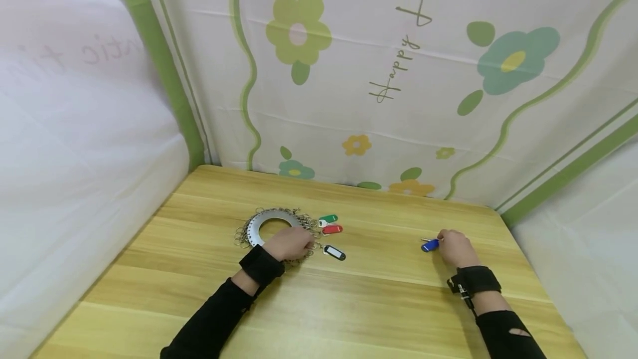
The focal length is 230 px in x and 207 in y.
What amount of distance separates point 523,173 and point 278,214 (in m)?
0.69

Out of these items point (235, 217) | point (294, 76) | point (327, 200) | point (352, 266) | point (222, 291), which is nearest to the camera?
point (222, 291)

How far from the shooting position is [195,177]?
720 mm

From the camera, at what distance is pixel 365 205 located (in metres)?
0.71

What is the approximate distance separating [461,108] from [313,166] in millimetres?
411

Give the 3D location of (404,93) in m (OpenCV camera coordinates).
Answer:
(0.190, -0.213, 0.516)

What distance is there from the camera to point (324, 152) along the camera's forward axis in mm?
672

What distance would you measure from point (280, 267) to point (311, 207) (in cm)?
26.5

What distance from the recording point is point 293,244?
455 mm

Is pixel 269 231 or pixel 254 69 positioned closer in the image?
pixel 254 69

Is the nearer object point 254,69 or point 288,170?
point 254,69

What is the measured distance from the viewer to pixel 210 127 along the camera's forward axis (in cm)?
67.8

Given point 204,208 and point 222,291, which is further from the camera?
point 204,208

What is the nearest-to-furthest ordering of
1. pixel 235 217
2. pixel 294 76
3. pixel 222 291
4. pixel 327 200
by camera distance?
pixel 222 291 < pixel 294 76 < pixel 235 217 < pixel 327 200

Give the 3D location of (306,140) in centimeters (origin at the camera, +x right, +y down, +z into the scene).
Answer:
(-3.6, -12.1, 64.5)

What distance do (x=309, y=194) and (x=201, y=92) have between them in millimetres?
420

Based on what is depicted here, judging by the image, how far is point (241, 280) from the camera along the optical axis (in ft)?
1.31

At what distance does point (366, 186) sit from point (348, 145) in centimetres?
18.9

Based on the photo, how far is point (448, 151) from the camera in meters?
0.62

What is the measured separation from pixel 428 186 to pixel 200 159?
736 millimetres

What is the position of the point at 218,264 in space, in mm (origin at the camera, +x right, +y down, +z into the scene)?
(-226, 210, 520)

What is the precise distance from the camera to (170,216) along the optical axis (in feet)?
1.95

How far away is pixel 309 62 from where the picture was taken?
0.48m
